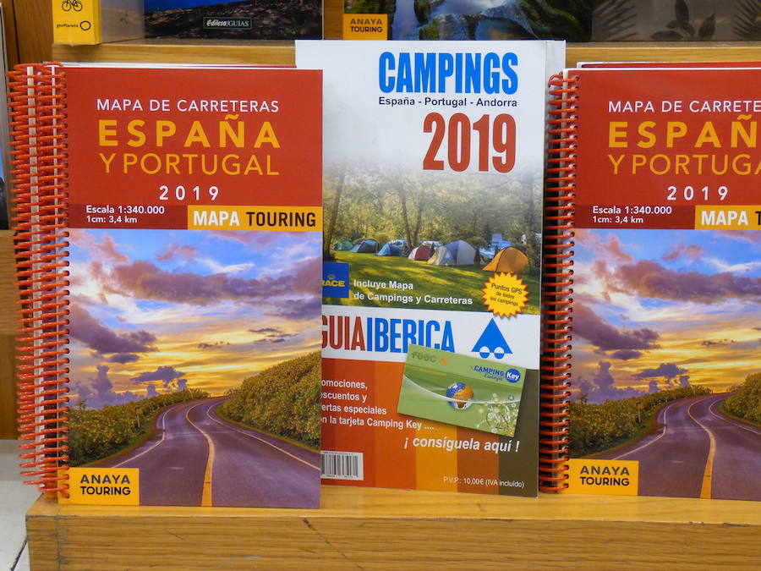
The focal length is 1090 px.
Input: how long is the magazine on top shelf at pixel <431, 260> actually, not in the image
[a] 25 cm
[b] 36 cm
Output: a
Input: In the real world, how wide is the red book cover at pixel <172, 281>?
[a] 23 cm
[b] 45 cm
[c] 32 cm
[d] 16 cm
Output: d
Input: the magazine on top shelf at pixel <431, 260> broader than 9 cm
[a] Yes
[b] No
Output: a
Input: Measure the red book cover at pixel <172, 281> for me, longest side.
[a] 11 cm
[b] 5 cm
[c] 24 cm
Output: c
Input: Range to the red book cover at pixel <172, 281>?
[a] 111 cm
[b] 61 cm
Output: b
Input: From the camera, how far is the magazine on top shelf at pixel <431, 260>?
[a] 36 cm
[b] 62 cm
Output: b
